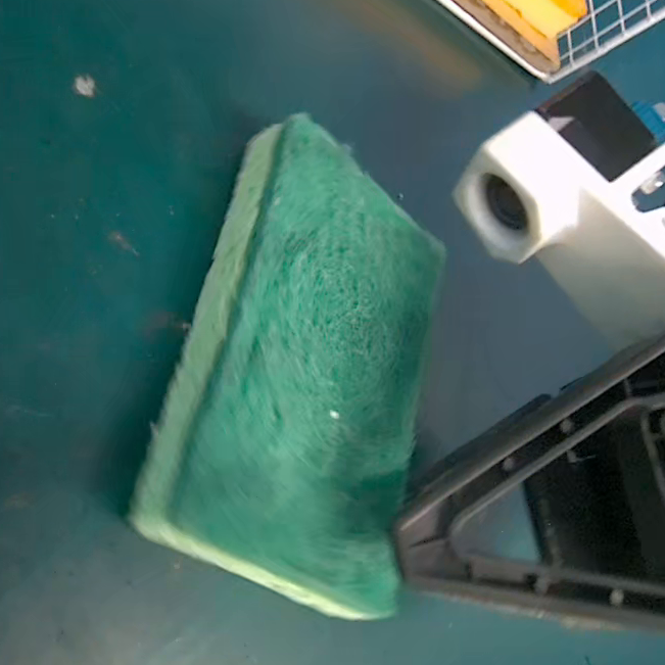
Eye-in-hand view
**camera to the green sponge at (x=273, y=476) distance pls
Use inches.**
~6.4 in.

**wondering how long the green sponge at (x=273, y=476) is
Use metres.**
~0.108 m.

